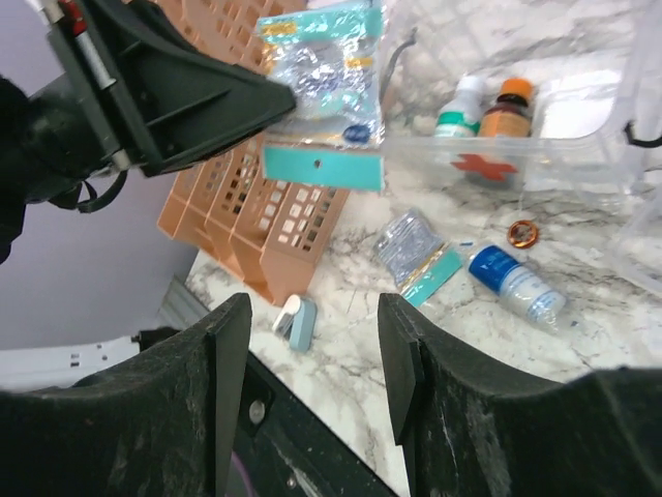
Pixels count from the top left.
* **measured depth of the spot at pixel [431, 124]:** 48 cm
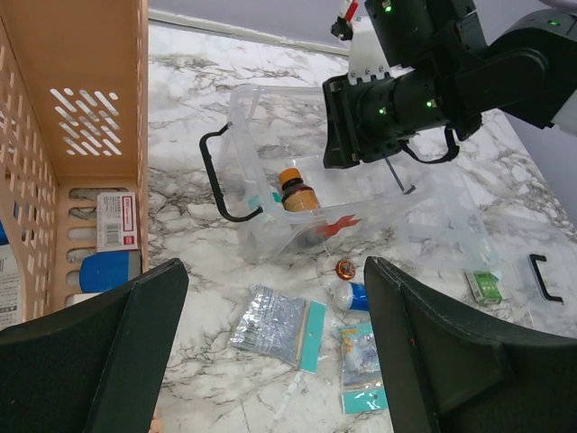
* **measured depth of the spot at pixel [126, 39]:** 26 cm
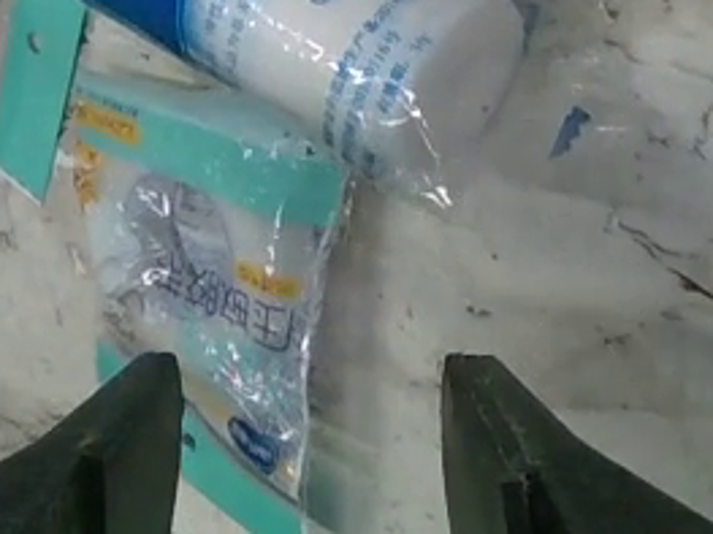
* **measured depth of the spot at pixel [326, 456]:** 22 cm
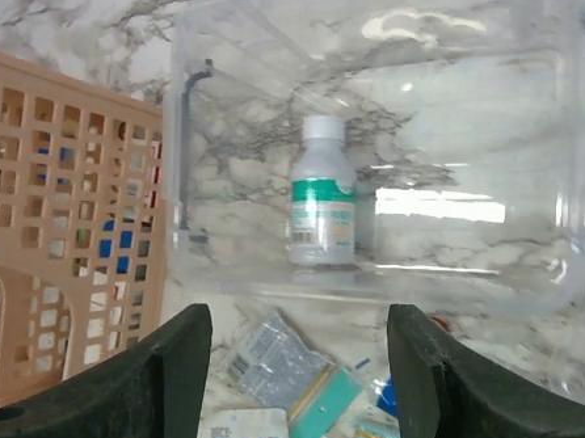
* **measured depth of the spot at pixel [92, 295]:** 40 cm
